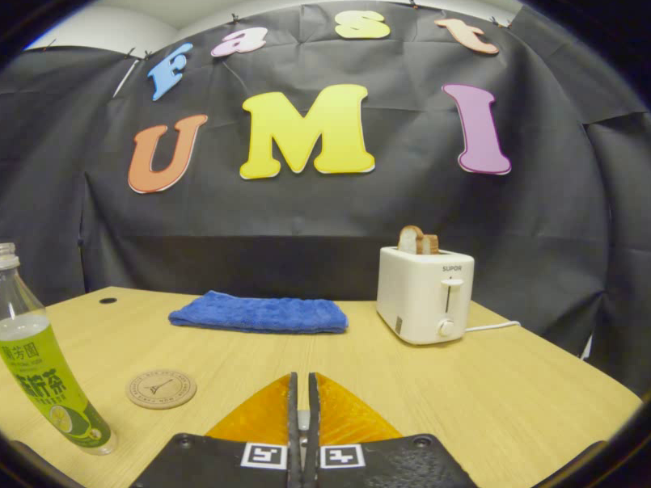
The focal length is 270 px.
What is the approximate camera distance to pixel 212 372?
277mm

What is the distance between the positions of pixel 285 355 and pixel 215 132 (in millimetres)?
696

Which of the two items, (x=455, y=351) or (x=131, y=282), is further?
(x=131, y=282)

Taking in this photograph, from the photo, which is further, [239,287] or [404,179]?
[239,287]

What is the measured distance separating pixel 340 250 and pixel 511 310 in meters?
0.516

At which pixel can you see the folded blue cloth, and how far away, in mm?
(259, 313), 481 mm

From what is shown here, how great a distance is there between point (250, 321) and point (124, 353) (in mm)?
243

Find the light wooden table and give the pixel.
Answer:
(516, 401)

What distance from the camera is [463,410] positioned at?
0.196m

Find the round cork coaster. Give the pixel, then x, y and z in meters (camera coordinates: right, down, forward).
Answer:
(159, 388), at (-0.197, 0.193, 0.212)

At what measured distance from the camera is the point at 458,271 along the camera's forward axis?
36.3 centimetres

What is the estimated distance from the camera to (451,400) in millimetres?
220

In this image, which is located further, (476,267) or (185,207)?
(185,207)

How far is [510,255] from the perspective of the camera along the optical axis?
1.792 feet

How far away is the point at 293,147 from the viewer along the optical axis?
0.622 meters

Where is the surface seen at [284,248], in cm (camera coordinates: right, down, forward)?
(-10.2, 1.2, 63.1)

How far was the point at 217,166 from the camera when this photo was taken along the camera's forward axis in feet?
2.112

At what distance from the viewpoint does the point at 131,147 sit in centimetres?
67.6

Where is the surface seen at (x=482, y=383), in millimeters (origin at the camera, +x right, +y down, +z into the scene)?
(210, 198, 241)

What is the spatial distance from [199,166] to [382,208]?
525mm
